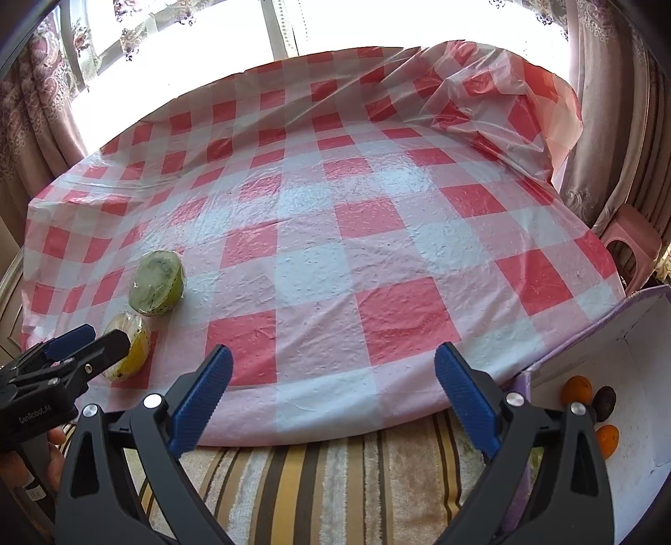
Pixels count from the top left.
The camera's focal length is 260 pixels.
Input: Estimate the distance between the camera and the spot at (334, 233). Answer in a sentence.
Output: Relative to the camera, the spot at (334, 233) sits at a depth of 8.9 in.
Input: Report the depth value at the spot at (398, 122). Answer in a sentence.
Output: The camera is separated from the spot at (398, 122) by 16.5 in.
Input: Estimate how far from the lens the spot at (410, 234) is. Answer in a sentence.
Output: The distance between the lens and the spot at (410, 234) is 8.2 in.
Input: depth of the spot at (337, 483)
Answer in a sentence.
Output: The depth at the spot at (337, 483) is 3.9 in.
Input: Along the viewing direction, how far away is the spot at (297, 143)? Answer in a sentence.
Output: By my estimate, the spot at (297, 143) is 16.1 in from the camera.
